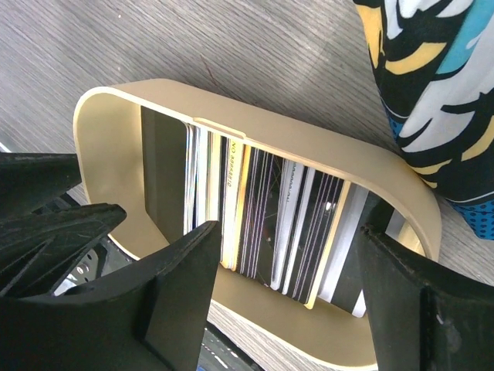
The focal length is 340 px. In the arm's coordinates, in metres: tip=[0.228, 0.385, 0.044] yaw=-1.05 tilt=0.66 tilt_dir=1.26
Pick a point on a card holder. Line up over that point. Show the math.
Card holder: pixel (327, 335)
Spot straight below the gripper: (293, 224)
Error right in the picture ≈ 0.020 m
Error up in the picture ≈ -0.059 m
Picture right, in the arm's axes = (cos(yaw), sin(yaw)) = (cos(-1.05), sin(-1.05)) = (0.498, -0.867)
Picture up, in the arm's axes = (-sin(yaw), cos(yaw)) = (0.867, 0.498)
Move = error right × picture right + error up × picture up = 0.020 × (0.498, -0.867) + (-0.059) × (0.867, 0.498) = (-0.041, -0.047) m
New position = tip + move = (0.228, 0.385) + (-0.041, -0.047) = (0.187, 0.338) m
Length of the move = √((-0.041)² + (-0.047)²) = 0.062 m
Lined up before the move (within 0.02 m)? 0.062 ≥ 0.02, so no
